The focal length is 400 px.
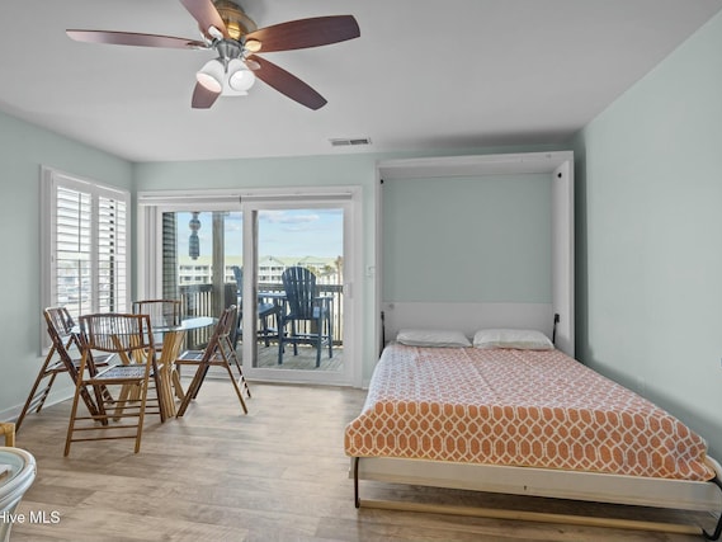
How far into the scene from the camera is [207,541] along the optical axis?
5.72 feet

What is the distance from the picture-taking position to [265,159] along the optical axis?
427 cm

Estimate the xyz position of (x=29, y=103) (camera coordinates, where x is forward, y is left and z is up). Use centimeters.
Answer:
(285, 243, 123)

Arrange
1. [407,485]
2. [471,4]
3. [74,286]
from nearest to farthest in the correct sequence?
[471,4], [407,485], [74,286]

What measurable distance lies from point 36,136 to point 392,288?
3.43m

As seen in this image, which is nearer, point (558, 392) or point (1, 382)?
point (558, 392)

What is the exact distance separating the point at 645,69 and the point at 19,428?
4962 mm

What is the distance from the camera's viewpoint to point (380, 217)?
12.2 ft

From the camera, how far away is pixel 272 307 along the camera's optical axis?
436cm

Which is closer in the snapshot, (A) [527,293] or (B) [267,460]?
(B) [267,460]

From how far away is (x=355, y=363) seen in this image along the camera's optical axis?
4.13 m

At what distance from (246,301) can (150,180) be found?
1.77 m

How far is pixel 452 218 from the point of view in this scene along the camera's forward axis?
3.97m

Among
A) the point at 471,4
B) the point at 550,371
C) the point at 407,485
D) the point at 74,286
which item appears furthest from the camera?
the point at 74,286

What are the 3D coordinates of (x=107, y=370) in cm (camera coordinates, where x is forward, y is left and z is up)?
(299, 195, -76)

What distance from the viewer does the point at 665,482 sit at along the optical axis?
183cm

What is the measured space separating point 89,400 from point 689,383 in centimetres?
400

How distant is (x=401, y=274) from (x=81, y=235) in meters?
3.15

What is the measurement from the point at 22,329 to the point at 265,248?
2226 mm

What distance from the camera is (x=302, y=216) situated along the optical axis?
4.30 metres

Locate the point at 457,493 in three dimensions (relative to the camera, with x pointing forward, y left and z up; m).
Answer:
(2.20, -0.53, -1.22)

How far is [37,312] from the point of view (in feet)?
10.9

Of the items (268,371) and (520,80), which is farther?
(268,371)
